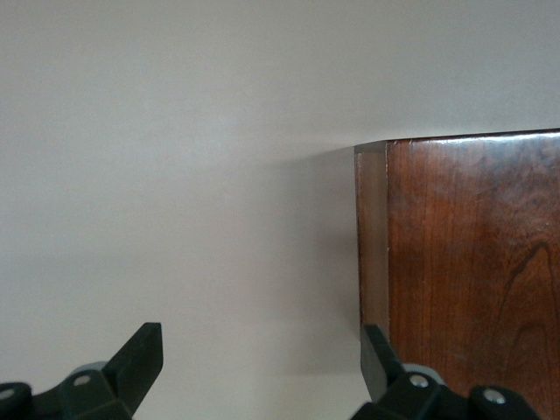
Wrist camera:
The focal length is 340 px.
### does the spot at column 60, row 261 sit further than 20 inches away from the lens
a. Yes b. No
a. Yes

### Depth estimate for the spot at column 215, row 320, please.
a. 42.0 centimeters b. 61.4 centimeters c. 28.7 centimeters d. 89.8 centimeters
b. 61.4 centimeters

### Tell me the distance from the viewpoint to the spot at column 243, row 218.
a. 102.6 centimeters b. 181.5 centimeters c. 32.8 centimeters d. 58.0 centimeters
d. 58.0 centimeters

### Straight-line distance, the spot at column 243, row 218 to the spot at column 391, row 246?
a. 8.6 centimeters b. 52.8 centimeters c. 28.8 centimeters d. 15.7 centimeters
c. 28.8 centimeters

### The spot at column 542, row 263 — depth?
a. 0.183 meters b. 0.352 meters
b. 0.352 meters

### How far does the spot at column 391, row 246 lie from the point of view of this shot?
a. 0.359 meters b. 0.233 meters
a. 0.359 meters

